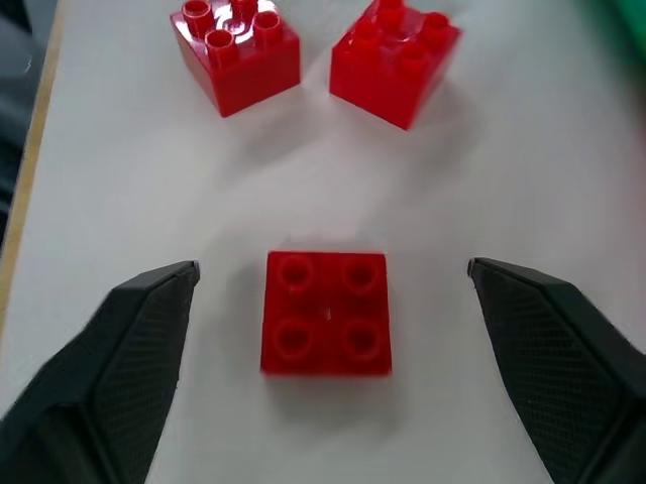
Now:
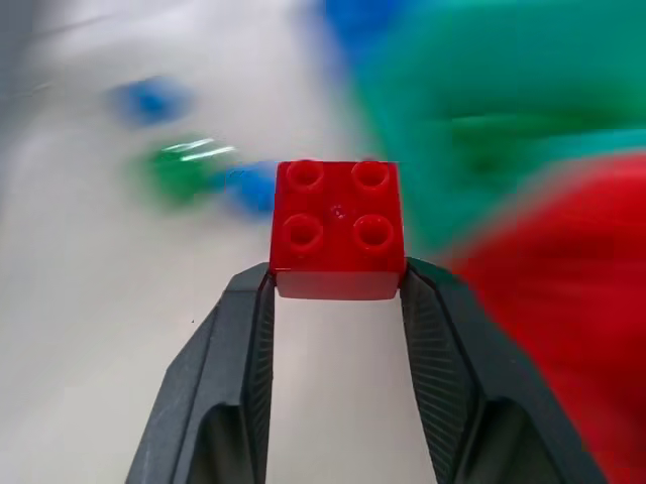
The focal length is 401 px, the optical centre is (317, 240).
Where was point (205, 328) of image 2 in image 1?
on the gripper
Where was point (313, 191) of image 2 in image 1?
moved
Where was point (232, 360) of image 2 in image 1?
on the gripper
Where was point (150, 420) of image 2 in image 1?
on the gripper
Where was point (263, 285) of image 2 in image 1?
on the gripper
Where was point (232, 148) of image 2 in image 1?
out of view
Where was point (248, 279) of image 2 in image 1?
on the gripper
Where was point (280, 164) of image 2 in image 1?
moved
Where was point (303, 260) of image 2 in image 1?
moved
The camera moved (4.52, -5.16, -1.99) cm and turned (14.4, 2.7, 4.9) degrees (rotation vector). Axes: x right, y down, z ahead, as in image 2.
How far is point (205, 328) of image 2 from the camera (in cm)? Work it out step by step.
Match in image 1: it moves with the camera, so can't triangulate
Depth by eye ~ 7.0 cm
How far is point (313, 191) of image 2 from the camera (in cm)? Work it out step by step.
Match in image 1: it moved, so can't triangulate
Depth by eye ~ 9.8 cm
